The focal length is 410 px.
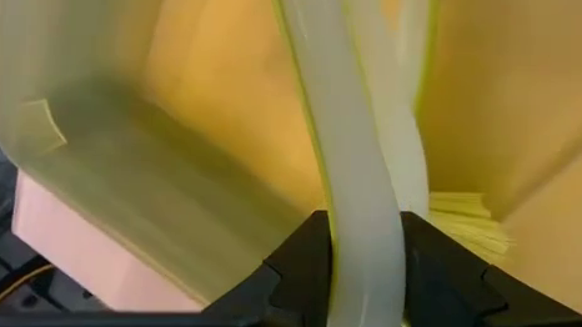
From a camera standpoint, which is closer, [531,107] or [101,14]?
[531,107]

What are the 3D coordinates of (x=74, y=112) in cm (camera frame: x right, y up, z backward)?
(-9.5, 2.2, -18.8)

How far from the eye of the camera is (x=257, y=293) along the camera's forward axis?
6.3 cm

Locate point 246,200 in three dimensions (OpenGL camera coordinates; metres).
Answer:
(-0.021, -0.018, -0.199)

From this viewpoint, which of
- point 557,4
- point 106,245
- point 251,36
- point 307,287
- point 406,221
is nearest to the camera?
point 307,287

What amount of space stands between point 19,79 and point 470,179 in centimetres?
17.7

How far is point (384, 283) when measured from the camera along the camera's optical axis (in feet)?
0.289

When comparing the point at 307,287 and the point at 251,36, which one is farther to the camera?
the point at 251,36

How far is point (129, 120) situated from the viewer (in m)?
0.204

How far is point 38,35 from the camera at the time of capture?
0.501 feet

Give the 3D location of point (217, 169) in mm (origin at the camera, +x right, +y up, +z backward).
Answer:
(-35, -3, -203)

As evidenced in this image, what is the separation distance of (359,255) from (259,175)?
4.70 inches

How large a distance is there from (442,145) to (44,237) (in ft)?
0.971

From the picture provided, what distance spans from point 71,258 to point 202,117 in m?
0.188

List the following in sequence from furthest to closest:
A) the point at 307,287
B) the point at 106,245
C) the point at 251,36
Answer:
1. the point at 106,245
2. the point at 251,36
3. the point at 307,287

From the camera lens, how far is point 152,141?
7.98 inches

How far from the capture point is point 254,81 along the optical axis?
0.591 ft

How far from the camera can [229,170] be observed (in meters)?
0.204

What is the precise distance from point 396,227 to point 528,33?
92 millimetres

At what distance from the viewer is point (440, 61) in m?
0.146

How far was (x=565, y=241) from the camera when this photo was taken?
0.500 feet

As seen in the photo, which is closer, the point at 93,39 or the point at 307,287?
the point at 307,287
